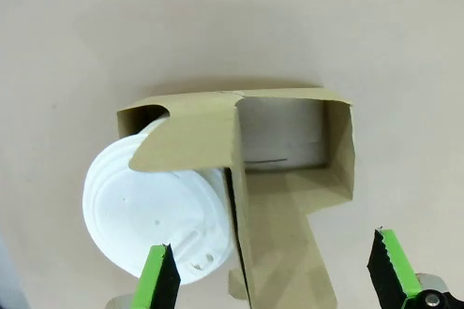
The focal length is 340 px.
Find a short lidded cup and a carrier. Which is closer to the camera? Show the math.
Short lidded cup: pixel (141, 213), depth ≈ 17.5 cm
Carrier: pixel (338, 153), depth ≈ 30.7 cm
Comparison: 17.5 < 30.7
Closer to the camera: short lidded cup
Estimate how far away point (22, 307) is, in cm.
144.7
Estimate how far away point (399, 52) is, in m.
0.319
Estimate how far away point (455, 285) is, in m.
0.418
